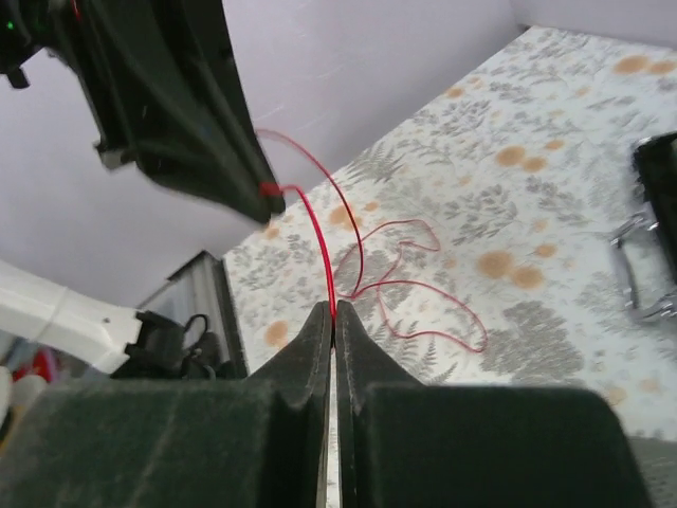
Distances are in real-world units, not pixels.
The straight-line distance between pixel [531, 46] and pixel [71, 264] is 890 mm.
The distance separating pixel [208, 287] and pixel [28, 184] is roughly 320 mm.
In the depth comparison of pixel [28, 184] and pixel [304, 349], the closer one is pixel [304, 349].
